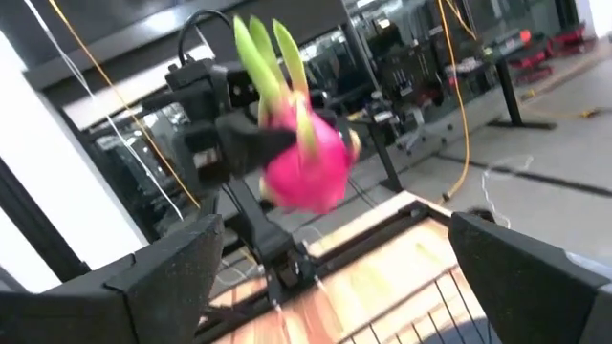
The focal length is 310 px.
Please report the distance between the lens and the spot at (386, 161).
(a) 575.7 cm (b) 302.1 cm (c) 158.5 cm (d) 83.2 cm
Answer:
b
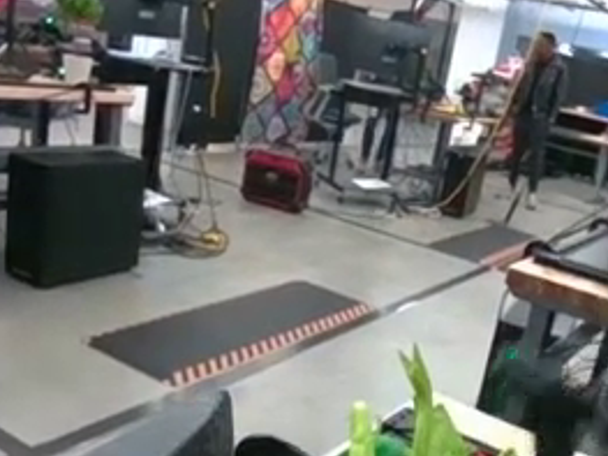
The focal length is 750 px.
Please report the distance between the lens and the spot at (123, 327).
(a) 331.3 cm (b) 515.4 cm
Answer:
a
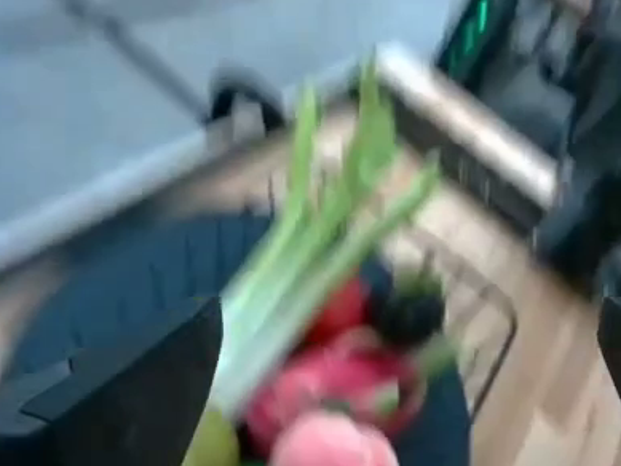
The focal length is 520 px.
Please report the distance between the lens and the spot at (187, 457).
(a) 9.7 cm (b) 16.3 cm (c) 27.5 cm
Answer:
c
